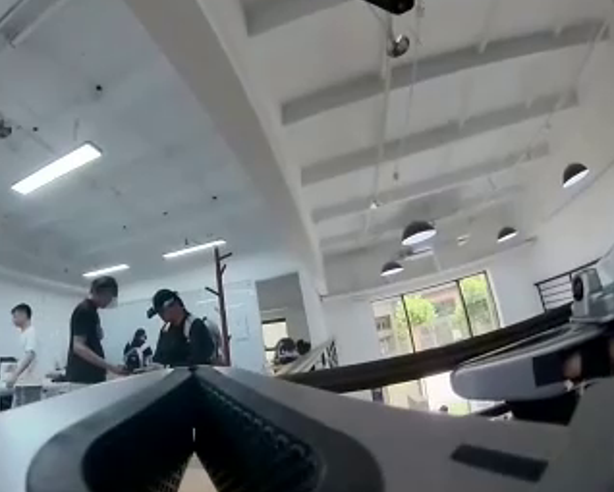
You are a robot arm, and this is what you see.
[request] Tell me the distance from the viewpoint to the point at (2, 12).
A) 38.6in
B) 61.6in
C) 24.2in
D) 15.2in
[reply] A)
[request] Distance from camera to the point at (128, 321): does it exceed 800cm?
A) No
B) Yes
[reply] A)
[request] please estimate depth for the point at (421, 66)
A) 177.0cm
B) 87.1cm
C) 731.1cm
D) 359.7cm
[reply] D)
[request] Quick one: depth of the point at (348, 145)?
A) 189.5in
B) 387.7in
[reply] A)
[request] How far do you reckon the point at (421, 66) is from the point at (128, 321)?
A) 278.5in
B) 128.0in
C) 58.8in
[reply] A)
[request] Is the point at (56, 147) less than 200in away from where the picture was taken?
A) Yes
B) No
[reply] A)
